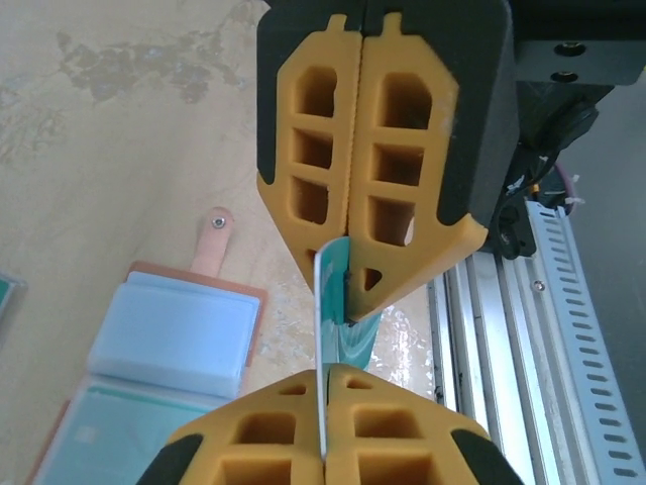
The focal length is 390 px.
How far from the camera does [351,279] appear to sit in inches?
3.64

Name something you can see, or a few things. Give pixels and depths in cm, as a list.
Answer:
- tabletop (121, 152): 35.1 cm
- card holder (171, 333): 26.5 cm

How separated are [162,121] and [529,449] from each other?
16.31 inches

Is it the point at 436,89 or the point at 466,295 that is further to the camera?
the point at 466,295

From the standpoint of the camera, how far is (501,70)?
67 millimetres

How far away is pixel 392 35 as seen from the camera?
2.91 inches

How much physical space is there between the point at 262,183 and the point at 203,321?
0.657 ft

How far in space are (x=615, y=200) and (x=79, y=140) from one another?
21.93 inches

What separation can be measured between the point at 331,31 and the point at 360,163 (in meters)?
0.027

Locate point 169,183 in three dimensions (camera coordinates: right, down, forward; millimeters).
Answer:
(-131, -49, 342)

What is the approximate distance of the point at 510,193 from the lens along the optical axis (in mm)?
393

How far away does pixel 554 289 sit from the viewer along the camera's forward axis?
35.6cm

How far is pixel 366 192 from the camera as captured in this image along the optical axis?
0.084m

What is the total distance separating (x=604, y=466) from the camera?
282mm

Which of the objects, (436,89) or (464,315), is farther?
(464,315)

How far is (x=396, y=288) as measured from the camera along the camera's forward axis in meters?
0.087

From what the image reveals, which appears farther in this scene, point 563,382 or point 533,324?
point 533,324

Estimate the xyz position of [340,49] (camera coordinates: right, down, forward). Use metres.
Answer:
(0.004, -0.038, 0.079)
